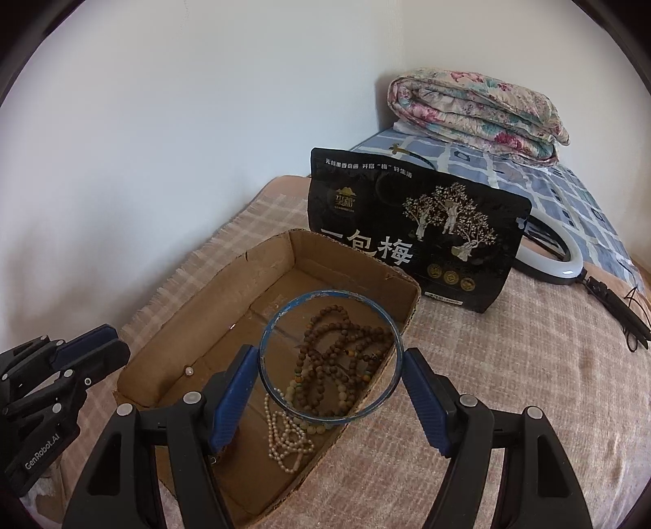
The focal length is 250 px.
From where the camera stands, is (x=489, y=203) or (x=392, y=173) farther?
(x=392, y=173)

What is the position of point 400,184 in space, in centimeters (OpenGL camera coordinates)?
(7.3, 9.6, -22.6)

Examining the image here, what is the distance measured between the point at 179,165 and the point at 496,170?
840 millimetres

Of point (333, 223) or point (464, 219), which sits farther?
point (333, 223)

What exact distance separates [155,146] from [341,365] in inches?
14.57

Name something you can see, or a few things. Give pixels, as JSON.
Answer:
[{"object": "brown bead strands", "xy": [340, 354]}]

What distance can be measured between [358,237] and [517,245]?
0.17 m

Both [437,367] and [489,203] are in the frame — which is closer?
[489,203]

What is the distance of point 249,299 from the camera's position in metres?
0.28

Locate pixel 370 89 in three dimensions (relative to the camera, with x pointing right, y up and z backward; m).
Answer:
(0.160, 0.718, -0.716)

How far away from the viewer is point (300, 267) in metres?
0.31

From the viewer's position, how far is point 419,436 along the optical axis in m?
0.18

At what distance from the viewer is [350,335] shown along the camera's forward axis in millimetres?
246

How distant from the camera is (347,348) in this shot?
0.24 meters

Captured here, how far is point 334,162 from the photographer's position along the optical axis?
0.25 meters

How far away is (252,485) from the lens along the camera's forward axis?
0.15 metres

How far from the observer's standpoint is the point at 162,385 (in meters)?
0.20

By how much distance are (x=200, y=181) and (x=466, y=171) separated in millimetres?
653
